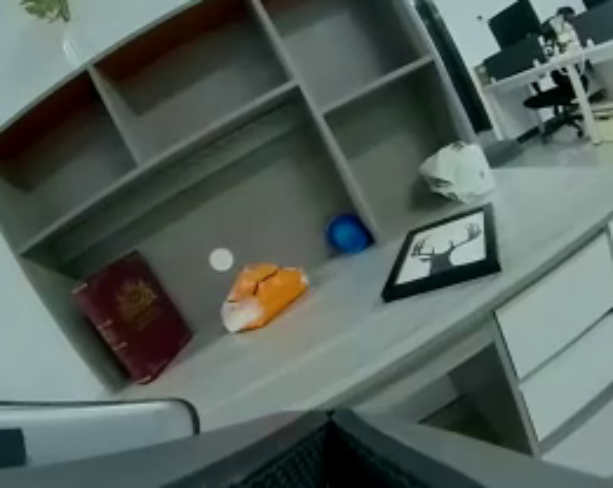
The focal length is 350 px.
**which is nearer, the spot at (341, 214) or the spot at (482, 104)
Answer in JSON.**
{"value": "spot at (341, 214)"}

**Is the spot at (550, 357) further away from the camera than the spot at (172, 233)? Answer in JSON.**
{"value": false}

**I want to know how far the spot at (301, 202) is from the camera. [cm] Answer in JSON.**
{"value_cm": 74.5}

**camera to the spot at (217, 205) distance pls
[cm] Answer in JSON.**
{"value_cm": 72.8}

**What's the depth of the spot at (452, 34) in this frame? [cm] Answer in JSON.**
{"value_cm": 319.4}

